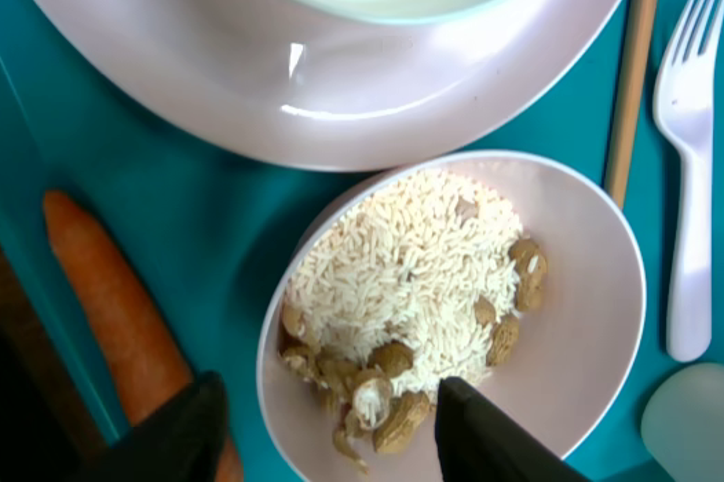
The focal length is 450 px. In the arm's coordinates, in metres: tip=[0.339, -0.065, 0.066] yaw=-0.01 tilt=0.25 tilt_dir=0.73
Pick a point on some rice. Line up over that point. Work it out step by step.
Rice: at (394, 276)
Going straight down, the gripper lands at: (299, 296)
Offset right in the picture ≈ 0.031 m
Offset up in the picture ≈ 0.005 m
Picture right, in the arm's axes = (cos(yaw), sin(yaw)) = (cos(-0.01), sin(-0.01)) = (1.000, -0.010)
Picture up, in the arm's axes = (-sin(yaw), cos(yaw)) = (0.010, 1.000)
Move = offset right * picture right + offset up * picture up = 0.031 * (1.000, -0.010) + 0.005 * (0.010, 1.000) = (0.031, 0.005) m
Goal = tip + move = (0.339, -0.065) + (0.031, 0.005) = (0.370, -0.060) m
Distance to move = sqrt(0.031^2 + 0.005^2) = 0.031 m
Lined up to begin with (within 0.02 m)? 0.031 >= 0.02, so no
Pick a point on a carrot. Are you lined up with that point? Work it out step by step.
Carrot: at (149, 369)
Going straight down, the gripper lands at: (299, 296)
Offset right in the picture ≈ -0.048 m
Offset up in the picture ≈ -0.022 m
Picture right, in the arm's axes = (cos(yaw), sin(yaw)) = (cos(-0.01), sin(-0.01)) = (1.000, -0.010)
Picture up, in the arm's axes = (-sin(yaw), cos(yaw)) = (0.010, 1.000)
Move = offset right * picture right + offset up * picture up = -0.048 * (1.000, -0.010) + (-0.022) * (0.010, 1.000) = (-0.048, -0.022) m
Goal = tip + move = (0.339, -0.065) + (-0.048, -0.022) = (0.291, -0.087) m
Distance to move = sqrt((-0.048)^2 + (-0.022)^2) = 0.053 m
Lined up (within 0.02 m)? 0.053 >= 0.02, so no
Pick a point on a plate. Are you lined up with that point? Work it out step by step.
Plate: at (321, 91)
Going straight down, the gripper lands at: (299, 296)
Offset right in the picture ≈ 0.008 m
Offset up in the picture ≈ 0.062 m
Picture right, in the arm's axes = (cos(yaw), sin(yaw)) = (cos(-0.01), sin(-0.01)) = (1.000, -0.010)
Picture up, in the arm's axes = (-sin(yaw), cos(yaw)) = (0.010, 1.000)
Move = offset right * picture right + offset up * picture up = 0.008 * (1.000, -0.010) + 0.062 * (0.010, 1.000) = (0.009, 0.062) m
Goal = tip + move = (0.339, -0.065) + (0.009, 0.062) = (0.348, -0.003) m
Distance to move = sqrt(0.009^2 + 0.062^2) = 0.063 m
Lined up (within 0.02 m)? 0.063 >= 0.02, so no
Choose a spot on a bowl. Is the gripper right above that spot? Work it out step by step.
Bowl: at (554, 387)
Going straight down, the gripper lands at: (299, 296)
Offset right in the picture ≈ 0.091 m
Offset up in the picture ≈ -0.039 m
Picture right, in the arm's axes = (cos(yaw), sin(yaw)) = (cos(-0.01), sin(-0.01)) = (1.000, -0.010)
Picture up, in the arm's axes = (-sin(yaw), cos(yaw)) = (0.010, 1.000)
Move = offset right * picture right + offset up * picture up = 0.091 * (1.000, -0.010) + (-0.039) * (0.010, 1.000) = (0.091, -0.040) m
Goal = tip + move = (0.339, -0.065) + (0.091, -0.040) = (0.430, -0.105) m
Distance to move = sqrt(0.091^2 + (-0.040)^2) = 0.099 m
Lined up (within 0.02 m)? 0.099 >= 0.02, so no
